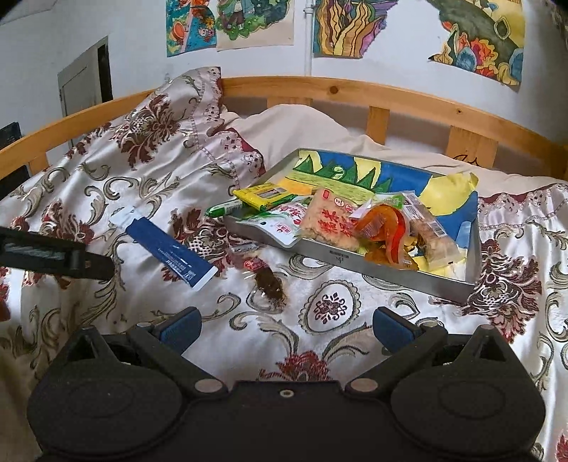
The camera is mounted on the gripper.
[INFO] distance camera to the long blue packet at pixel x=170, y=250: 32 cm
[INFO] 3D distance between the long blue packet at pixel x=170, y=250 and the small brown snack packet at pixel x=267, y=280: 13 cm
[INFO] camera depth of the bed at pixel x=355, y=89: 50 cm
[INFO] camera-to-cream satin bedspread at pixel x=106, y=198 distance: 38 cm
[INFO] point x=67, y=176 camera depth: 35 cm
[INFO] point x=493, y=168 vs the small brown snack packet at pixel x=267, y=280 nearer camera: the small brown snack packet at pixel x=267, y=280
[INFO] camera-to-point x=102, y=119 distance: 47 cm
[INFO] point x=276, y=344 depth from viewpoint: 23 cm
